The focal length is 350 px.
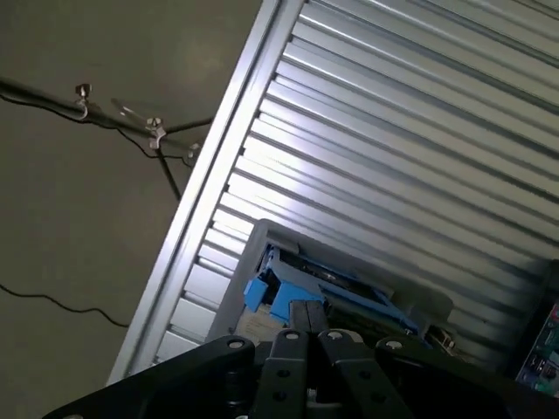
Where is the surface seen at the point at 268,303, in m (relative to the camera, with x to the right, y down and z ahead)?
(-0.006, 0.051, 0.194)

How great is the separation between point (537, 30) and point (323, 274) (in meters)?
0.316

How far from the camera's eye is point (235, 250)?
35.2 centimetres

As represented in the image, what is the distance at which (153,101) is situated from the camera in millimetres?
1177

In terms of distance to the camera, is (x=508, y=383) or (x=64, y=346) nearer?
(x=508, y=383)

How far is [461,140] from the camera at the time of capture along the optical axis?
1.115ft

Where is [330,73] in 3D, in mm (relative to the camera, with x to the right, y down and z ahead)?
(51, -138, 338)

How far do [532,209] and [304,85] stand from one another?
262mm

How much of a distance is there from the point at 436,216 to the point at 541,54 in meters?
0.187

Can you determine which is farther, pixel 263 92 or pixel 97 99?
pixel 97 99

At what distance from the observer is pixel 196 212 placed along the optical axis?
0.353 metres

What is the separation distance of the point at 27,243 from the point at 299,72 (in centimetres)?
131.5

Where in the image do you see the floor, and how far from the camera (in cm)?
(87, 192), 120.6 cm

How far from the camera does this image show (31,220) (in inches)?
48.24

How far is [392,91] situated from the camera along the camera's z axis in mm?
338

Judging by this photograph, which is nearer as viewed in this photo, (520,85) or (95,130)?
(520,85)

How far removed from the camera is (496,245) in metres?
0.348

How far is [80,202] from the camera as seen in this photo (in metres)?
1.210
